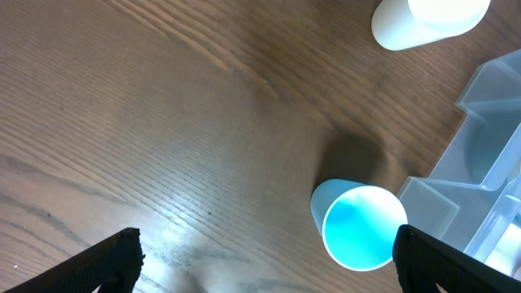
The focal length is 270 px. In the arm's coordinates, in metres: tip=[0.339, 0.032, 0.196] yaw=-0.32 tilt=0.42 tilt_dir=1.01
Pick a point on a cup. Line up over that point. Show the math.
Cup: at (413, 23)
Where the gripper would land: (242, 166)
Offset right in the image: about 0.142 m
Offset up in the image: about 0.134 m
Image right, in the arm's axes = (cos(yaw), sin(yaw)) = (cos(-0.32), sin(-0.32)) = (0.949, -0.315)
Image up, in the arm's axes = (-sin(yaw), cos(yaw)) = (0.315, 0.949)
Move = offset right * image right + offset up * image up = 0.142 * (0.949, -0.315) + 0.134 * (0.315, 0.949) = (0.177, 0.082) m
Goal = tip + move = (0.339, 0.032) + (0.177, 0.082) = (0.516, 0.114) m
Distance to move = sqrt(0.177^2 + 0.082^2) = 0.195 m
Lined up before the move (within 0.02 m)? 0.195 >= 0.02, so no
